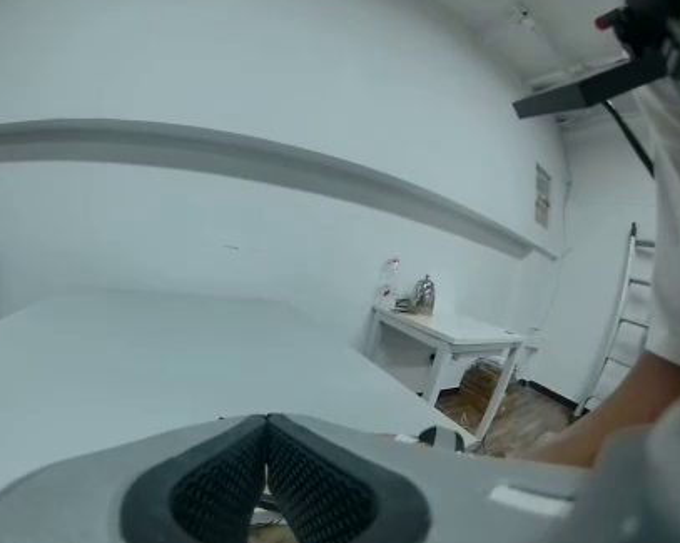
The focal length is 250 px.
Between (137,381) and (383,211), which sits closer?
(137,381)

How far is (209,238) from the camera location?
112.2 centimetres

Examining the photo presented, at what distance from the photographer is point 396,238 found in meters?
1.658

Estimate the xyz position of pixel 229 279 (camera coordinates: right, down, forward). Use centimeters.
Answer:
(-55.1, 3.6, 119.0)

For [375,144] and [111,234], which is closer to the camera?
[111,234]

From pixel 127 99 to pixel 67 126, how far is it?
353mm

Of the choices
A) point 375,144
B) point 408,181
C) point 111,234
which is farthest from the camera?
point 408,181

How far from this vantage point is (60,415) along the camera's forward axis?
17.4 centimetres

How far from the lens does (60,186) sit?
2.381 ft

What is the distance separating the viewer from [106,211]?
0.860 meters

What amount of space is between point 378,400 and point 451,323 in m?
1.174

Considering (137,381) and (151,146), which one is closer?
(137,381)

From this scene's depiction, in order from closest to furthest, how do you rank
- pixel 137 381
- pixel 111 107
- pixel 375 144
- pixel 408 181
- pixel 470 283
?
pixel 137 381
pixel 111 107
pixel 375 144
pixel 408 181
pixel 470 283

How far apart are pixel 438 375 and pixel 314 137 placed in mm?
1271

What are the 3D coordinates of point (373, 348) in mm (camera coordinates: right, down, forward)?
(233, 501, 1659)

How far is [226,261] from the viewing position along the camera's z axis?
117.4 cm

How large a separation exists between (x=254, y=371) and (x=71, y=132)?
1.452 m

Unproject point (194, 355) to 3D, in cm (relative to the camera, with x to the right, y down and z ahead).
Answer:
(-32.8, 19.3, 49.4)

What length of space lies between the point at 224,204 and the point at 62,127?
0.932 m

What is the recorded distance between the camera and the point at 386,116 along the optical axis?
137.3 centimetres

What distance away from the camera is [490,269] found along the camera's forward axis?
2.209 meters

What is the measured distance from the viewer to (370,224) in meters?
1.548

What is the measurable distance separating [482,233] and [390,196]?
1.004 metres
